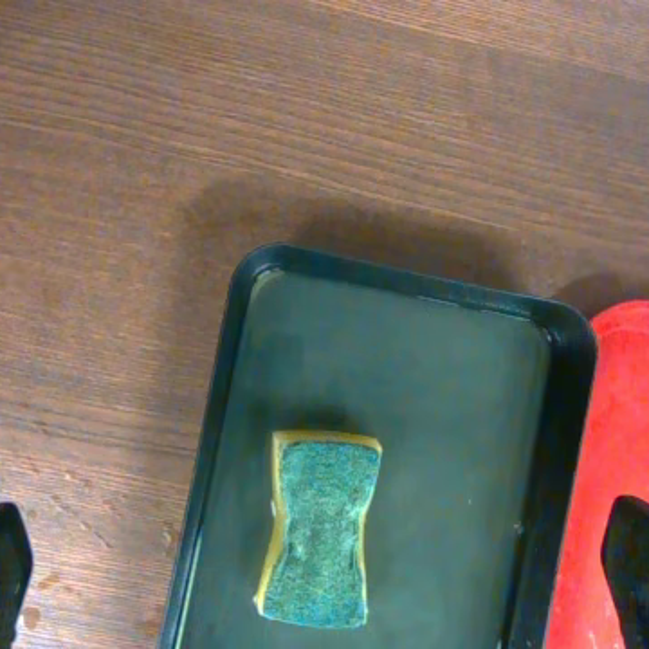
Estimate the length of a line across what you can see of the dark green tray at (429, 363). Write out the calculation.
Physical size ~ 19.2 cm
Edge pixels: (201, 442), (565, 515)
Size in the image = sqrt((565 - 201)**2 + (515 - 442)**2) = 371 px
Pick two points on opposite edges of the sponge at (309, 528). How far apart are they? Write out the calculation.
Physical size ~ 4.6 cm
Edge pixels: (274, 525), (364, 533)
Size in the image = sqrt((364 - 274)**2 + (533 - 525)**2) = 90 px
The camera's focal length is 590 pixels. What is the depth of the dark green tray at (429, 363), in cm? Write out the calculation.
Depth = focal length * physical size / size in the image = 590 * 19.2 / 371 = 30.5 cm
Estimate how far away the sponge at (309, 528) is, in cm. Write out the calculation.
Depth = focal length * physical size / size in the image = 590 * 4.6 / 90 = 30.2 cm
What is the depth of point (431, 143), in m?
0.341
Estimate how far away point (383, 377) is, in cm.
32.7
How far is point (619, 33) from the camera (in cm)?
35.3
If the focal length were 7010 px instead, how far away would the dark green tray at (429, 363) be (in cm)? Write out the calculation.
Depth = focal length * physical size / size in the image = 7010 * 19.2 / 371 = 362.8 cm
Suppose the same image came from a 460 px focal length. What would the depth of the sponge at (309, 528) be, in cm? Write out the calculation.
Depth = focal length * physical size / size in the image = 460 * 4.6 / 90 = 23.5 cm
